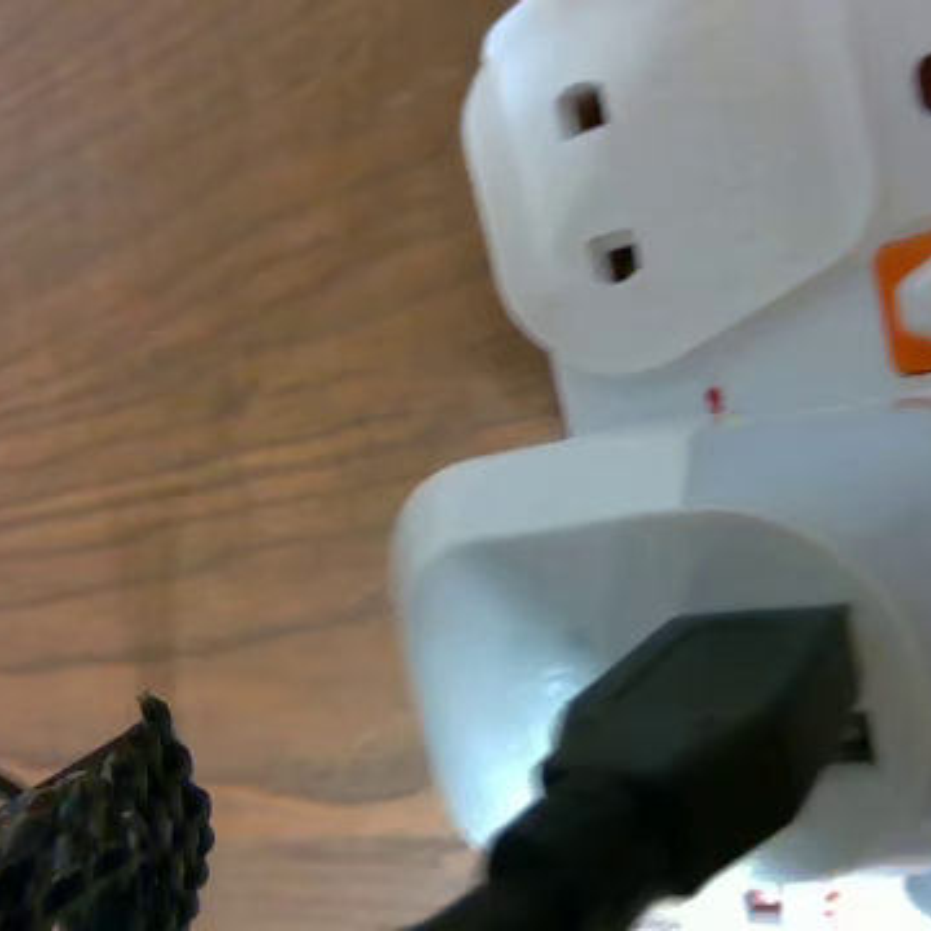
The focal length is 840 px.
Camera frame vertical offset sign from the gripper axis for the white adapter located at <777, 169>	up
the white adapter located at <777, 169> offset from gripper (L/R) (mm)	22 right
TCP correction for the charger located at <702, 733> (mm)	8 right, 35 up
